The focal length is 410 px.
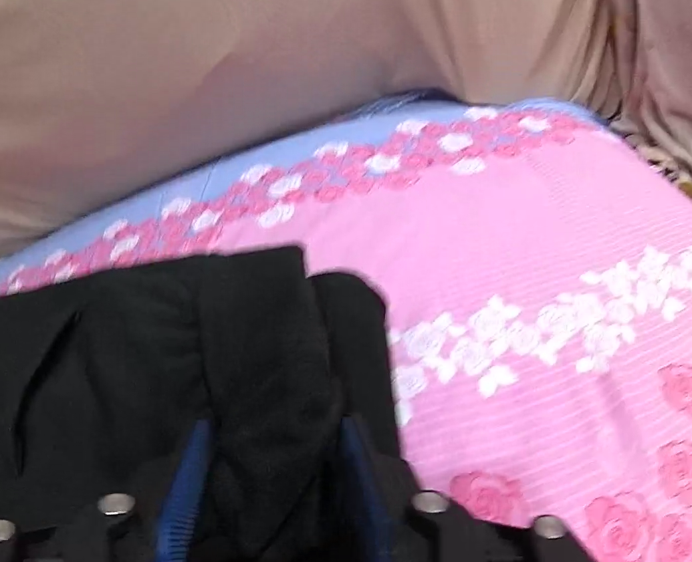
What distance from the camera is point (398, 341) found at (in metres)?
0.239

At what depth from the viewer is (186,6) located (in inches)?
14.85

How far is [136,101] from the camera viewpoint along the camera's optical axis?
0.448 m

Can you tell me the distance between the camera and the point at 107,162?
0.506m

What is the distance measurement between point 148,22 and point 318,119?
11.05 inches

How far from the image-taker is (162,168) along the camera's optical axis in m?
0.554

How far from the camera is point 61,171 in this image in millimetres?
489

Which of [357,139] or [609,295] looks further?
[357,139]

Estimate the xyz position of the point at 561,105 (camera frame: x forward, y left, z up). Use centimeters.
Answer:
(48.2, -31.0, 24.8)

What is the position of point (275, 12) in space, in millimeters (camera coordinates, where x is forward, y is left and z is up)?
(409, 68, 323)

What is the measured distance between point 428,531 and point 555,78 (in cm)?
61.5

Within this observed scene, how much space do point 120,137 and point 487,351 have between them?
20.63 inches

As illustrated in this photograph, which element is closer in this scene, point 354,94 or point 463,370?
point 463,370

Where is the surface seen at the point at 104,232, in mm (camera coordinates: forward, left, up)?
(511, 339, 77)

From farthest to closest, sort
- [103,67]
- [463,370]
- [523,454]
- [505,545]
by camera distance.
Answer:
[103,67] > [463,370] > [523,454] > [505,545]

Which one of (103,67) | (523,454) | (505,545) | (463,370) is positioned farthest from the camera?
(103,67)

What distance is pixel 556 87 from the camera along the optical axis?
497 millimetres

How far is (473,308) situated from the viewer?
245 mm

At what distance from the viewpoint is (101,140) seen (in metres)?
0.475

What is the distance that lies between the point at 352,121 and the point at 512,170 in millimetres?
251

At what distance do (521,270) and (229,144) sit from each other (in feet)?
1.490

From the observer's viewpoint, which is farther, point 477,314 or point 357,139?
point 357,139

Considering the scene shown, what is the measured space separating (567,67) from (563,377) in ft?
1.647
